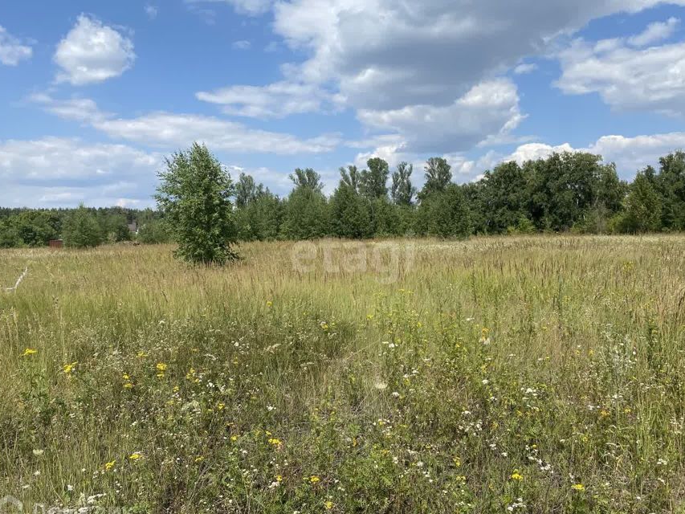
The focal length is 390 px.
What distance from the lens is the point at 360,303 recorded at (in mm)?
5315

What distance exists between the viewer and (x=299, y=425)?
2889 mm

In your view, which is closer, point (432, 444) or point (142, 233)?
point (432, 444)

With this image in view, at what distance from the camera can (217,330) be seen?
409cm

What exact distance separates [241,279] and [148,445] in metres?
4.04

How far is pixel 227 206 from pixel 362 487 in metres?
10.5

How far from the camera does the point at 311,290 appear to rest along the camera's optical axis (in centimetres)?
582

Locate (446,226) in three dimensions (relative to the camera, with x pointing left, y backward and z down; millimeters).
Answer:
(-7763, -28380, -2291)

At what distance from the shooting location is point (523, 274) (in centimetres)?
643

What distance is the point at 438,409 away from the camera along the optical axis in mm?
2786

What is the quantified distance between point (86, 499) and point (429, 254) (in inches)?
354

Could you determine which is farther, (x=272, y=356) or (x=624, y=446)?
(x=272, y=356)

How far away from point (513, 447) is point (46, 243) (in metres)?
94.3

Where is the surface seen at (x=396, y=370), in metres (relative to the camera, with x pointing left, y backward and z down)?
(-0.47, -3.35, 0.99)

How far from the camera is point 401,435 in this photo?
253 cm

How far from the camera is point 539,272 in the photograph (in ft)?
21.6

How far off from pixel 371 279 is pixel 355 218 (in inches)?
1180

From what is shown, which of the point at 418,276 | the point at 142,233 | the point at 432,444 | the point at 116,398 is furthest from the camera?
the point at 142,233

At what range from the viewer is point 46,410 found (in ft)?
9.28

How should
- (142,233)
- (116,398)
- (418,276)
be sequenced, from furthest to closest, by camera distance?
(142,233)
(418,276)
(116,398)

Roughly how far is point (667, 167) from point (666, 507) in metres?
64.5

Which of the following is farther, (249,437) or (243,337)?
(243,337)

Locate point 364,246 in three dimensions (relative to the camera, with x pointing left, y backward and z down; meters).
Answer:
(-0.97, -16.28, -0.46)
